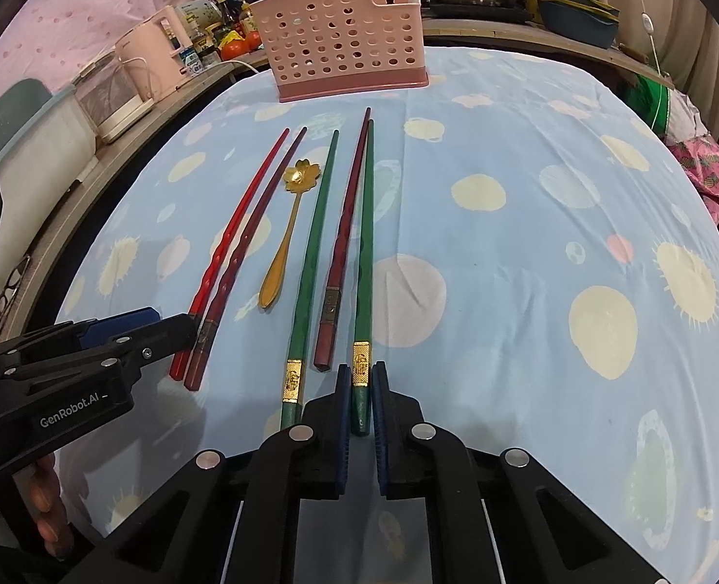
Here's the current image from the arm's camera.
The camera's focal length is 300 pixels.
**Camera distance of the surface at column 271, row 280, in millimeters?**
159 millimeters.

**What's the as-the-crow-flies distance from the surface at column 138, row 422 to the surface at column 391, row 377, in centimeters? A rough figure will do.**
15 centimeters.

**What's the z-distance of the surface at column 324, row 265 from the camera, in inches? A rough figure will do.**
6 inches.

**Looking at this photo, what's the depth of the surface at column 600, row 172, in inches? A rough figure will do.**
6 inches.

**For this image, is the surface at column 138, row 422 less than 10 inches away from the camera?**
Yes.

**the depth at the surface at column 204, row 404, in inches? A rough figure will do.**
5 inches.

